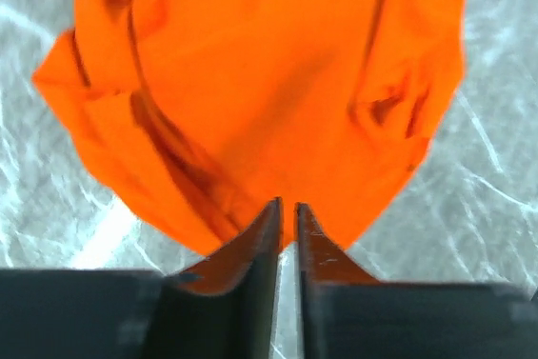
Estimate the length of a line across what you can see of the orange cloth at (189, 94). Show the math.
Physical size ≈ 29.5 cm
Endpoints: (42, 94), (451, 94)
Size in pixels = 451 - 42 = 409 px
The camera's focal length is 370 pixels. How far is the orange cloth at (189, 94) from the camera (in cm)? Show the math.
Distance = focal length · physical size / size in pixels = 370 · 29.5 / 409 = 26.7 cm
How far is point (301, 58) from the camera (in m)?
0.27
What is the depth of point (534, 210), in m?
0.36
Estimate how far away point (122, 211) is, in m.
0.26
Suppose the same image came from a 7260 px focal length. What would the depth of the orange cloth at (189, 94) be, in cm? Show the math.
Distance = focal length · physical size / size in pixels = 7260 · 29.5 / 409 = 523.6 cm
